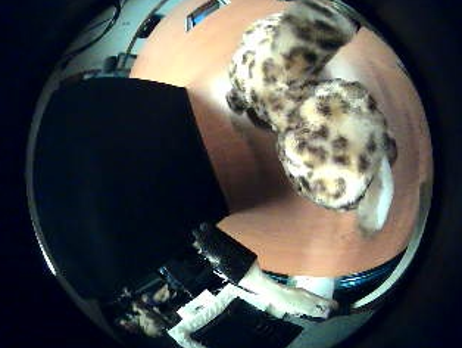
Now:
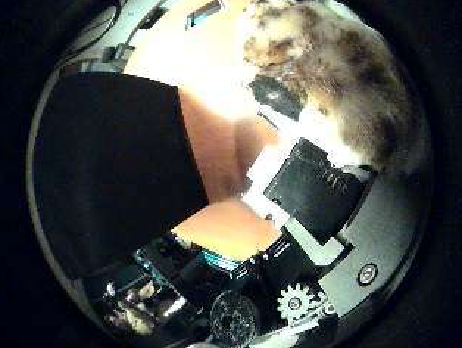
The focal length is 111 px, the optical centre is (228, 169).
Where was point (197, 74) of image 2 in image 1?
[207, 72]
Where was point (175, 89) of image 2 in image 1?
[184, 90]
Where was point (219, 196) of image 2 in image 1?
[241, 206]
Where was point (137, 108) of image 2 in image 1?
[144, 112]
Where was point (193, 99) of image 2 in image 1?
[204, 100]
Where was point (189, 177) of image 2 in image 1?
[205, 185]
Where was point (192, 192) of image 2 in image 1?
[212, 200]
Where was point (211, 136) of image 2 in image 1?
[227, 139]
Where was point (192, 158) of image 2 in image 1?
[208, 163]
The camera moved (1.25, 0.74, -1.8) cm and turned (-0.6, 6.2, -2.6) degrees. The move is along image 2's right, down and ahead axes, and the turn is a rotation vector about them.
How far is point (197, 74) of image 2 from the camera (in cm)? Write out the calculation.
In image 1: (207, 72)
Lens distortion: too large to triangulate
Depth by eye ≈ 16.3 cm
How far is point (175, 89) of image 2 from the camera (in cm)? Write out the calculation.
In image 1: (184, 90)
Lens distortion: too large to triangulate
Depth by eye ≈ 19.0 cm
